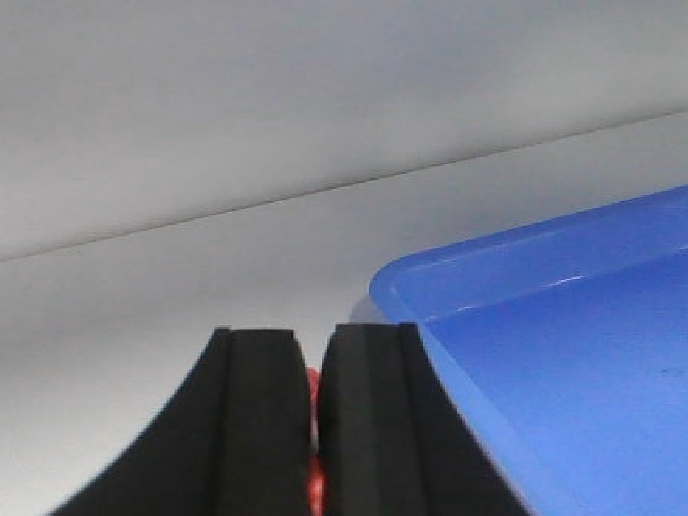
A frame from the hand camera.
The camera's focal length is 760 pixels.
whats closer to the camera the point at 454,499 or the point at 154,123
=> The point at 454,499.
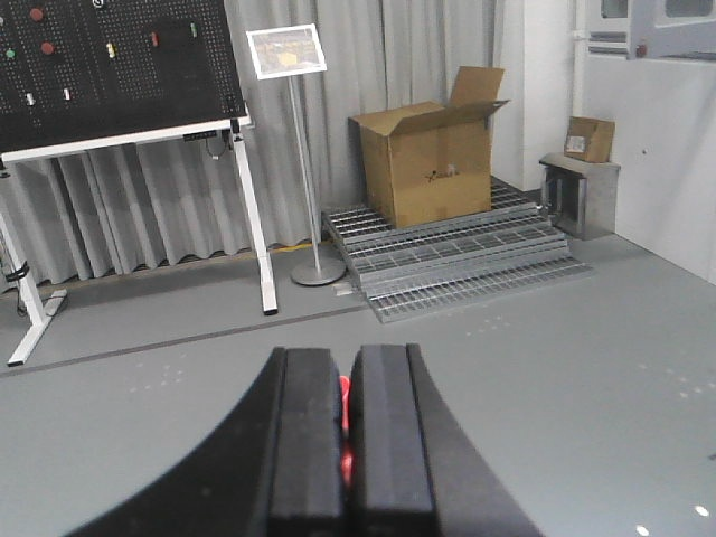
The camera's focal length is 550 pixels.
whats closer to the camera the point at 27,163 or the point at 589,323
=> The point at 589,323.
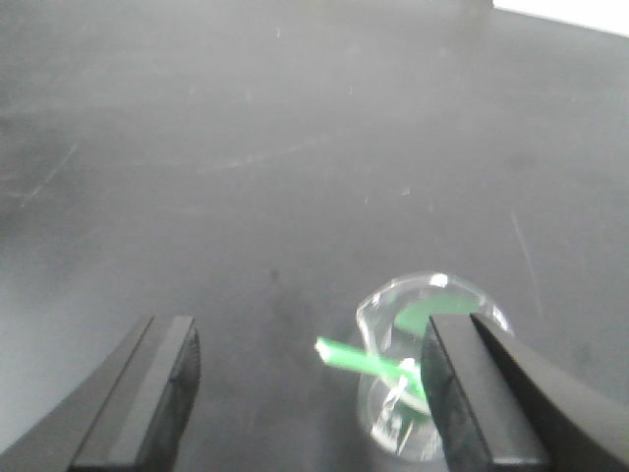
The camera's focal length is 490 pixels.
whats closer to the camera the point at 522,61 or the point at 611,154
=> The point at 611,154.
